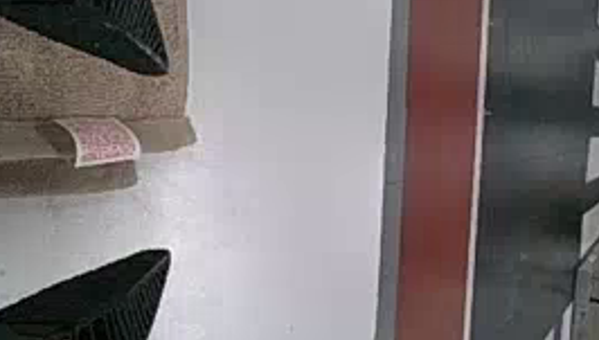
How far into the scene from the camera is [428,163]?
7.413 ft

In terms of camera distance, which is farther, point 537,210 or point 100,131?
point 537,210

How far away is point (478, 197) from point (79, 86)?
2.868 meters

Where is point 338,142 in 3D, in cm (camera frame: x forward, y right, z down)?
(35.5, 2.9, -2.0)

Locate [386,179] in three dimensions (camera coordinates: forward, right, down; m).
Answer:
(1.969, 0.356, 0.036)

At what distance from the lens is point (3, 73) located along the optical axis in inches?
7.32

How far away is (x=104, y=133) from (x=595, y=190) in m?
7.276

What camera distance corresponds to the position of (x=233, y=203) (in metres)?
0.285

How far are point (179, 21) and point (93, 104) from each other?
5.8cm

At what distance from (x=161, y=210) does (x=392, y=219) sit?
1.862m

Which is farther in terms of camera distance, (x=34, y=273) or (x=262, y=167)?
(x=262, y=167)

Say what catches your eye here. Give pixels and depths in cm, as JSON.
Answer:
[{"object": "small printed label", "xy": [104, 140], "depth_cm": 20.4}, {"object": "towel", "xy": [21, 70], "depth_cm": 19.0}]

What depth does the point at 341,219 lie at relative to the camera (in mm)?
365

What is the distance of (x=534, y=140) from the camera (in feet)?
12.232

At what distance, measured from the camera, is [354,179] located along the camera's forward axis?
1.227 feet

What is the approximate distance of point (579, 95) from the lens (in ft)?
16.342

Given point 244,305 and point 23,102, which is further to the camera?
point 244,305

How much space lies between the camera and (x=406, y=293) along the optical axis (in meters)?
2.209
